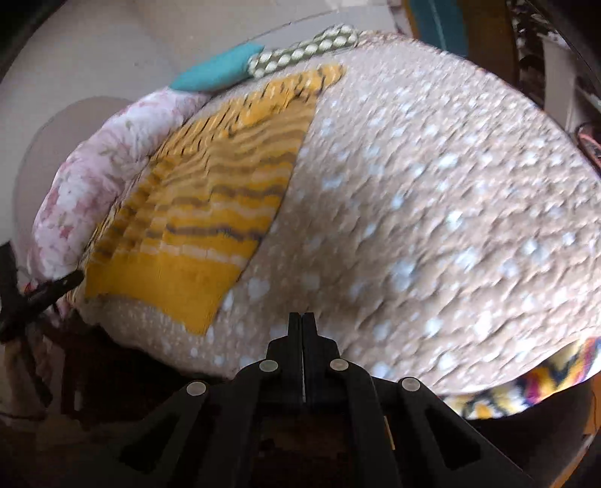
### How much more depth does point [378, 179] have than point [445, 369]?
Around 2.7 inches deeper.

### is point [219, 287] behind point [358, 92] depth-wise
no

### How far back from the lens is point [306, 104]?
I'd say 10.4 inches.

### Along the viewing direction, how far away is point [297, 245]?
Approximately 6.0 inches.

### Camera-to-point [263, 243] range?
Its depth is about 6.6 inches.

### Q: distance between point [378, 179] and point [263, 243]?
Estimated: 3.8 inches.

